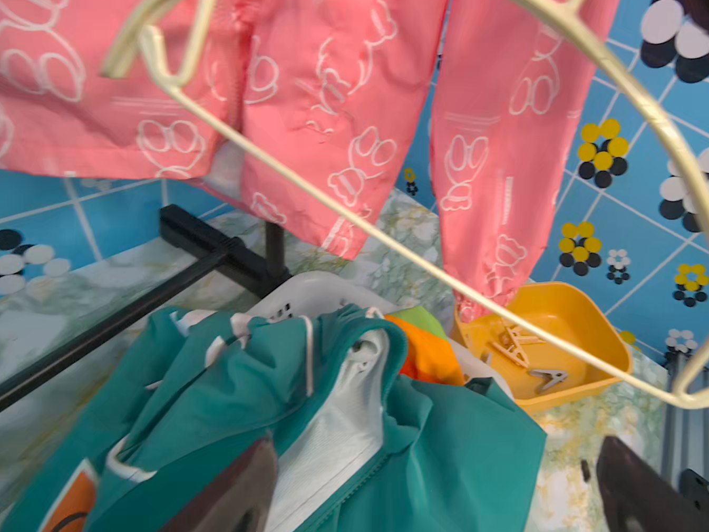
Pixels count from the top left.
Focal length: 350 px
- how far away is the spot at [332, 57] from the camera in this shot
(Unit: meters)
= 0.247
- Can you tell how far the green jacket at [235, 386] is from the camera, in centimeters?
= 25.4
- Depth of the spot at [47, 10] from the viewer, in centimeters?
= 24.1
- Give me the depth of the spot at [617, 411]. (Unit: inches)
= 17.3
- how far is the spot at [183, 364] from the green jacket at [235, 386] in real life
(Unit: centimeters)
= 4.6
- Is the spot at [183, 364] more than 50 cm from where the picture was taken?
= no
